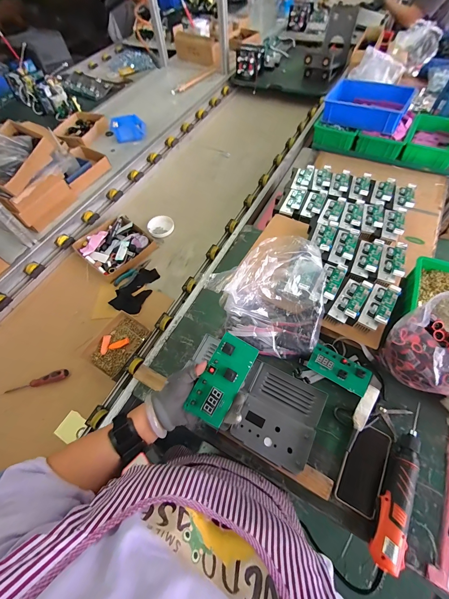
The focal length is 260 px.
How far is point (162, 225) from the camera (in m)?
1.005
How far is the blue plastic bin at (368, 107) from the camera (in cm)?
103.2
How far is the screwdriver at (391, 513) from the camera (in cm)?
48.9
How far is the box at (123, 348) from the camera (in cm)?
75.9
